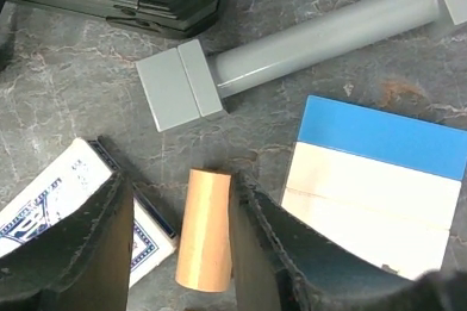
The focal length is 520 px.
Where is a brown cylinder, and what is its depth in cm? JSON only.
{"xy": [204, 250], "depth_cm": 21.8}
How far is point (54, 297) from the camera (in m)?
0.06
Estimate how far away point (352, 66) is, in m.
0.23
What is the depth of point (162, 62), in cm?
21.4
